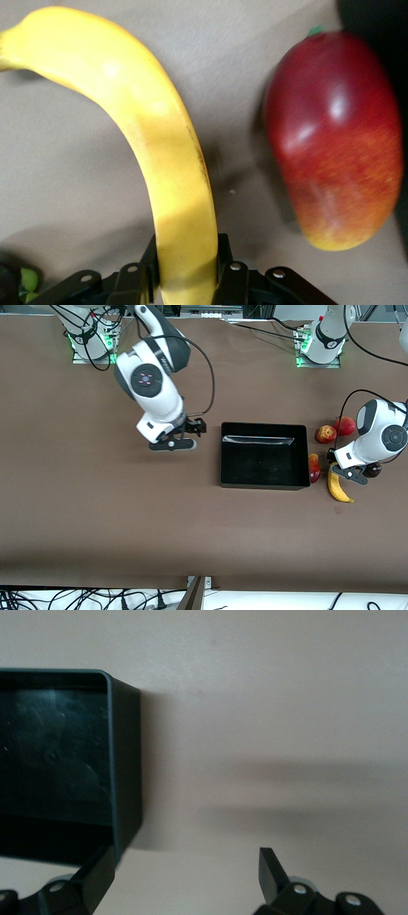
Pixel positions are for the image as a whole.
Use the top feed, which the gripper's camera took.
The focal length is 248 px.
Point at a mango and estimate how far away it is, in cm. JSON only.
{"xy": [334, 136], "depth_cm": 10.8}
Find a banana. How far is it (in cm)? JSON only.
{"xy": [173, 165], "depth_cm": 12.5}
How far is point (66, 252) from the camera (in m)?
0.172
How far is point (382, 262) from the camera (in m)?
0.189
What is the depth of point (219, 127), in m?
0.159
